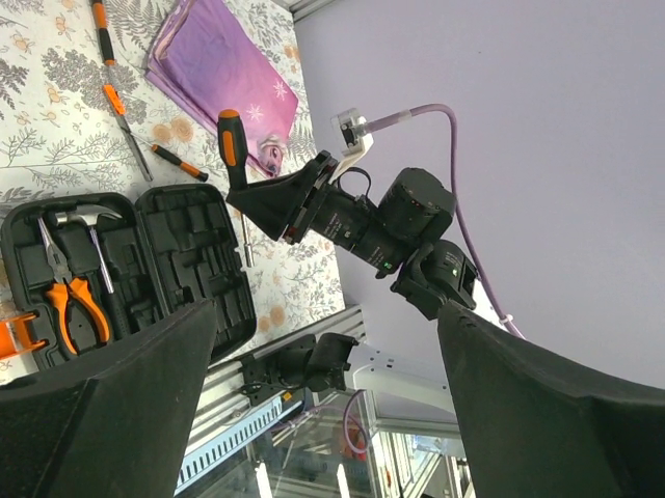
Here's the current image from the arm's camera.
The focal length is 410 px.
**If this photo were rotated a quarter turn anticlockwise, which part would the handle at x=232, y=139 end up in, bottom or top?**
bottom

**Ignoring the half of the frame that the handle is missing from, which half remains to look at, right or left?**
left

